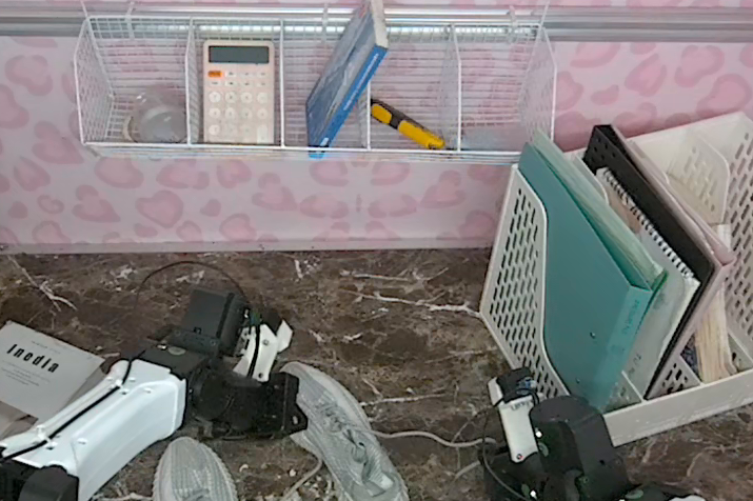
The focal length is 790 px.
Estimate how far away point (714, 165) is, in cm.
96.3
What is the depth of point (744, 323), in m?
1.094
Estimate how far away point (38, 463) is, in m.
0.515
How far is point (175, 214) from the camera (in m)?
1.227
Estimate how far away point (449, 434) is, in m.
1.019
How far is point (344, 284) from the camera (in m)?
1.191
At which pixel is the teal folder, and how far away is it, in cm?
(605, 280), 78.5 cm
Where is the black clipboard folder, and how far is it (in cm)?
(608, 151), 91.0 cm
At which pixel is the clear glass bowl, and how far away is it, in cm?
(155, 124), 95.8 cm
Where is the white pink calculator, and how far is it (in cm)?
(238, 78), 96.4 cm
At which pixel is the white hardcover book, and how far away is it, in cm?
(23, 369), 103.4 cm
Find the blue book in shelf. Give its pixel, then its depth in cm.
(355, 59), 89.2 cm
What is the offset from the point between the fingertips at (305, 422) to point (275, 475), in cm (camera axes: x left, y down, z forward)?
3.9, 7.4, 6.0
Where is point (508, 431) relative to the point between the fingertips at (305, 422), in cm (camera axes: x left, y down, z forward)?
-21.4, -0.5, -9.6
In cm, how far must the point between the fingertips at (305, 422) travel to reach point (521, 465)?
25.2
